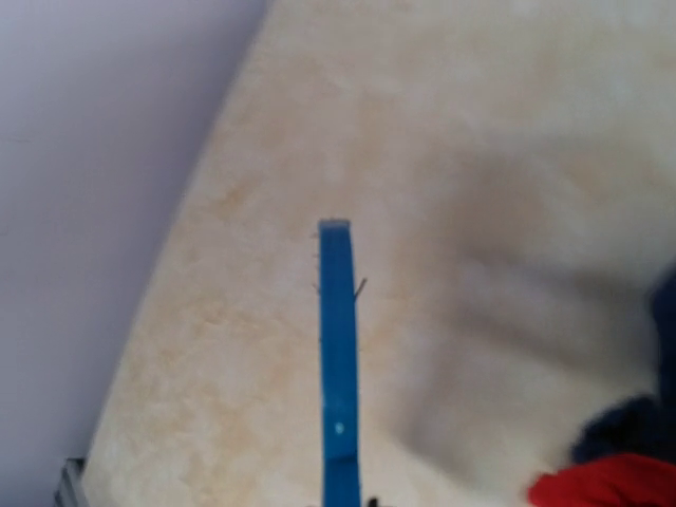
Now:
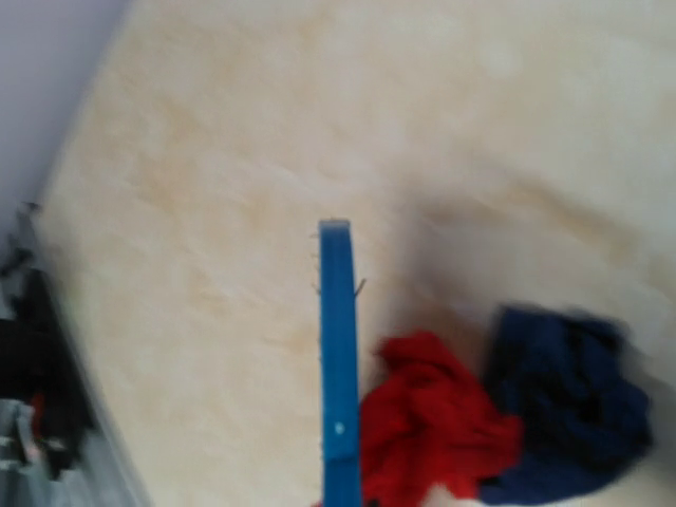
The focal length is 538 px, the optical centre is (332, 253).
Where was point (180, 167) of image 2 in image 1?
[242, 482]
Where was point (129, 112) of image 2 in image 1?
[174, 393]
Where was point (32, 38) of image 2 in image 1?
[61, 298]
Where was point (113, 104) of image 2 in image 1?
[155, 375]
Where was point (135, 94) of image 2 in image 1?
[179, 373]
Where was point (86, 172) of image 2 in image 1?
[132, 448]
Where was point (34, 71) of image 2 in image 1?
[66, 330]
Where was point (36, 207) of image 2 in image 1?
[79, 462]
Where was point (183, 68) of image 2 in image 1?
[230, 357]
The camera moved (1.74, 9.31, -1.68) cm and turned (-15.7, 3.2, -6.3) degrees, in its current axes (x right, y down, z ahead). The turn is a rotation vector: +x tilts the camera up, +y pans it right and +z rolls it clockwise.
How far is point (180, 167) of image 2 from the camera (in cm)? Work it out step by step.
Match in image 1: (242, 482)
Lens distortion: too large to triangulate
Depth by eye ≈ 32.3 cm
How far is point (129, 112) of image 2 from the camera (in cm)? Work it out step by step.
Match in image 1: (174, 393)
Lens distortion: too large to triangulate
Depth by eye ≈ 39.8 cm
